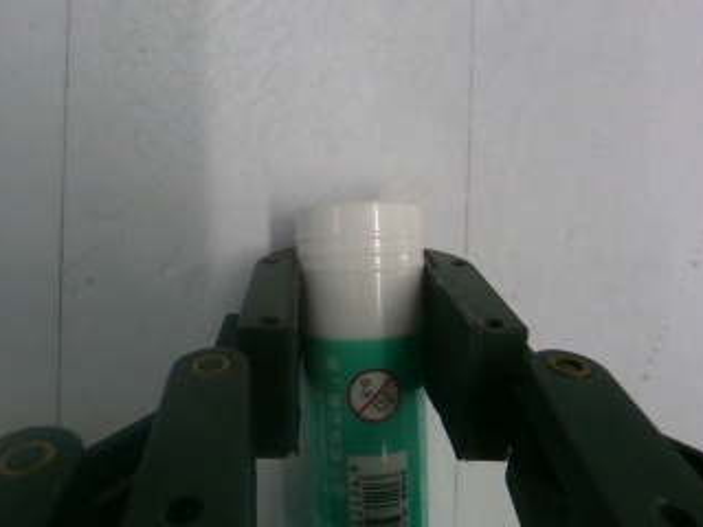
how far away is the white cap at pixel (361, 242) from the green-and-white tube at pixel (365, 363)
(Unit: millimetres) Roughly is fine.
22
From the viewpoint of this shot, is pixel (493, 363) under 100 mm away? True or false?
true
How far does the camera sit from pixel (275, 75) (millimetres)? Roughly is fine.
111
